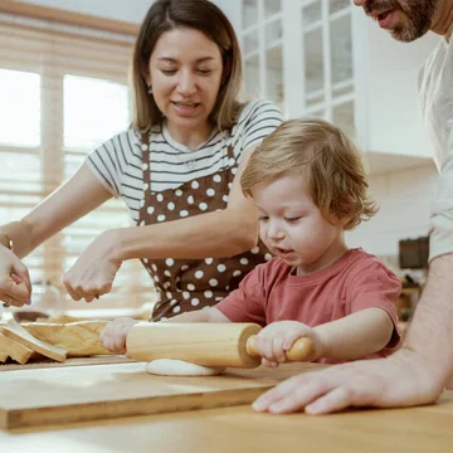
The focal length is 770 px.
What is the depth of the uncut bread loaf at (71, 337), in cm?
120.4
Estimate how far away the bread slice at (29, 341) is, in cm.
110.5
